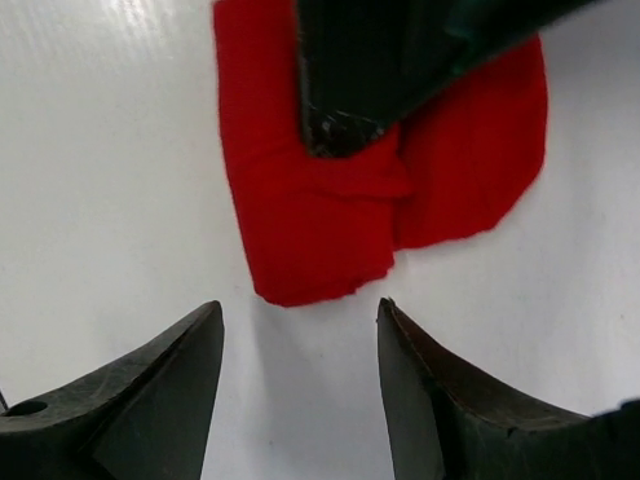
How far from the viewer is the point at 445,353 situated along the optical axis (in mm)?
102

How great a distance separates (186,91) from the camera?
0.163m

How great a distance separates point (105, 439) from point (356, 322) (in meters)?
0.125

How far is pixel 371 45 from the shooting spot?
4.51 inches

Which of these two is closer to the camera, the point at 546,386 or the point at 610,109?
the point at 610,109

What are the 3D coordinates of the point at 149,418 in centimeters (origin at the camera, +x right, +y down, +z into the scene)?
(-2.9, 3.1, 8.6)

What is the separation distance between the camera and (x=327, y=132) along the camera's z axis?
0.451ft

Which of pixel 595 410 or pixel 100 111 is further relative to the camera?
pixel 595 410

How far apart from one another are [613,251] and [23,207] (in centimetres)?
20.6

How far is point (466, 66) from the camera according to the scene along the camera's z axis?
118 millimetres

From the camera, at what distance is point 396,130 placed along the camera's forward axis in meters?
0.147

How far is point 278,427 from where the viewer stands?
0.645ft

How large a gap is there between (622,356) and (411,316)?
0.275ft

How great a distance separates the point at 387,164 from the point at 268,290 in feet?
0.168

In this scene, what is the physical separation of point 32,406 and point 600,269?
0.181 meters

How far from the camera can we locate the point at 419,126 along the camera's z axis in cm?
14.9

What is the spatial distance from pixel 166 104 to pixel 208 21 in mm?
29

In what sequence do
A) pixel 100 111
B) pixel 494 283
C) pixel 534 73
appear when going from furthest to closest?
pixel 494 283 → pixel 100 111 → pixel 534 73

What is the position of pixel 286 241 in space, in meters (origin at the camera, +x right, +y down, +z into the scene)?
(-0.010, 0.000, 0.148)

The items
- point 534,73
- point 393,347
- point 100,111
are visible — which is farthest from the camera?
point 100,111

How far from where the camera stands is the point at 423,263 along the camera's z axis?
18.0 cm

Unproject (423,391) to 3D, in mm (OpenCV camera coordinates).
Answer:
(17, 25, 84)
